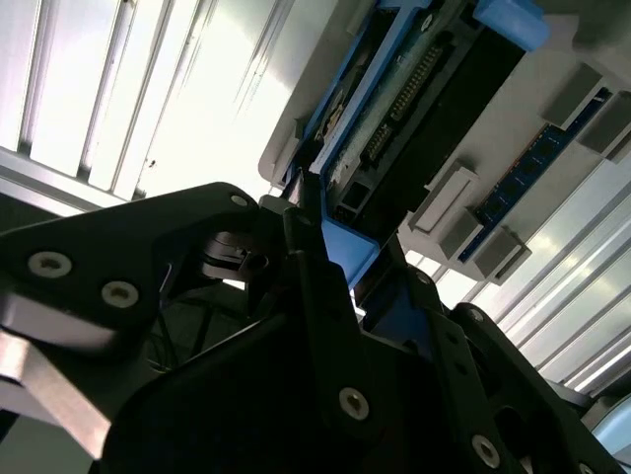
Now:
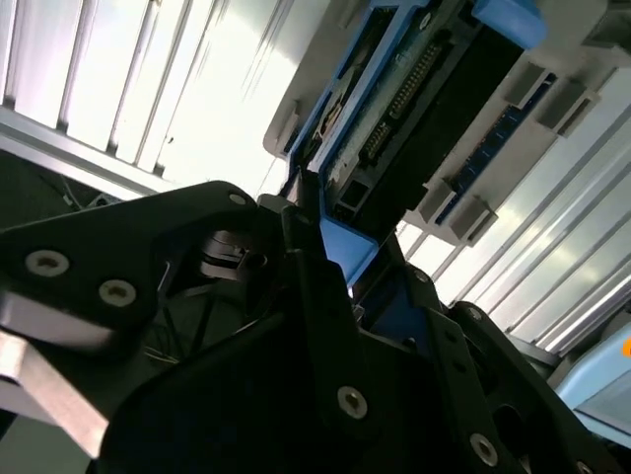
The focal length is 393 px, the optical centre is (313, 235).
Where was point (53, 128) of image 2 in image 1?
[14, 151]
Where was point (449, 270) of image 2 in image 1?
hidden
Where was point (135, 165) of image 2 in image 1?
[111, 192]
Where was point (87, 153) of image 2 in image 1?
[54, 179]
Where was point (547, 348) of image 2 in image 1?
[577, 388]
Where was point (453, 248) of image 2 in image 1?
[475, 283]
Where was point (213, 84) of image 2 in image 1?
[200, 99]
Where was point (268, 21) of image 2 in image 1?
[265, 23]
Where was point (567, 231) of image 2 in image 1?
[609, 262]
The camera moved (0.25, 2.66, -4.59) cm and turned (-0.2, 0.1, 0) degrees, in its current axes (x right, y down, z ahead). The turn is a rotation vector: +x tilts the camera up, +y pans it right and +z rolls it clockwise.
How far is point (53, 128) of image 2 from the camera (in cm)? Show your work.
Same point in image 1: (14, 151)
Lens distortion: small
With the camera's turn undone = (14, 151) rotated by (0.2, -0.1, 0) degrees = (13, 149)
Disparity in x = 13 - 53 = -40 px
Pixels from centre = 13 - 313 = -300 px
Depth = (focal length * move right - pixels from centre * move ahead) / disparity = (393 * 0.25 - (-300) * (-4.59)) / (-40) = (98.25 - 1377) / (-40) = -1278.75 / (-40) = 32.0 cm
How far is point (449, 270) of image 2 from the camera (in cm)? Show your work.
Same point in image 1: hidden, so can't triangulate
Depth by eye ~ 39.2 cm
